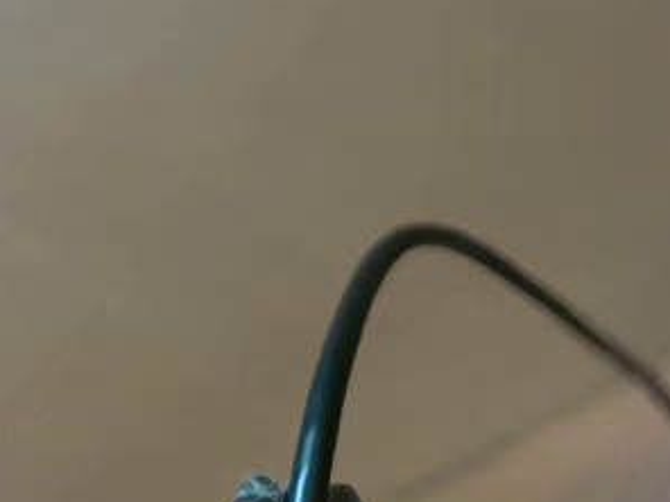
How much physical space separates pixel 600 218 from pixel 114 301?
0.36 m

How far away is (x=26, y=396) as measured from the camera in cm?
63.8

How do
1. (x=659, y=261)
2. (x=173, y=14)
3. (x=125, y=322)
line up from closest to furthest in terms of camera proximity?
(x=173, y=14) < (x=659, y=261) < (x=125, y=322)

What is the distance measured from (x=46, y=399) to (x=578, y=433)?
1.521 ft

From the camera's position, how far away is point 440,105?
18.19 inches

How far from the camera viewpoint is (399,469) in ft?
2.24

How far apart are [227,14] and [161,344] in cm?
28.5

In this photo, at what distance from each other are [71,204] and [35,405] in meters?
0.23

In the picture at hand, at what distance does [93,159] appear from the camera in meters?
0.49

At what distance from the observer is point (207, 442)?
674mm

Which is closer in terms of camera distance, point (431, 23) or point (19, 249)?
point (431, 23)

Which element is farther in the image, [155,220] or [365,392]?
[365,392]

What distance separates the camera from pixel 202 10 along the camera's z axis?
1.396 feet

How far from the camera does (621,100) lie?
0.46 metres

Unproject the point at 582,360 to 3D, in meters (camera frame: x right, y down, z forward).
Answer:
(0.198, 0.088, 0.592)

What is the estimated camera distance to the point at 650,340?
22.65 inches

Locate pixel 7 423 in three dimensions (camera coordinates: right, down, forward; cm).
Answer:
(-29.9, 15.8, 66.0)

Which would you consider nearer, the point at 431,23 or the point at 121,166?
the point at 431,23

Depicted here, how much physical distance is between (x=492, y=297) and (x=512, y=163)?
11.5cm

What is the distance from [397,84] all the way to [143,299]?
259 millimetres

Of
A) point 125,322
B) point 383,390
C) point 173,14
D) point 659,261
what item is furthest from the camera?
point 383,390

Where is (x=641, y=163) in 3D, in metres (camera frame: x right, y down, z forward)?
(0.200, -0.057, 0.482)

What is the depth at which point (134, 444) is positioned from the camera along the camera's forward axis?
2.219 ft
